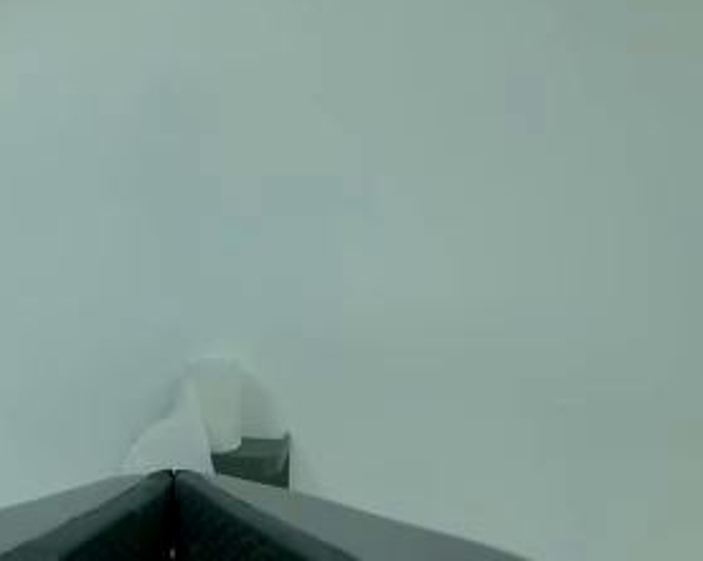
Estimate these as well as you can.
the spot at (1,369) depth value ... 43.4 cm
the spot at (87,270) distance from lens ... 46.3 cm
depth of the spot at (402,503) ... 43.3 cm
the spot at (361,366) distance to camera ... 45.4 cm
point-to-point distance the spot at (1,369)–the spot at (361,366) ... 56.9 cm
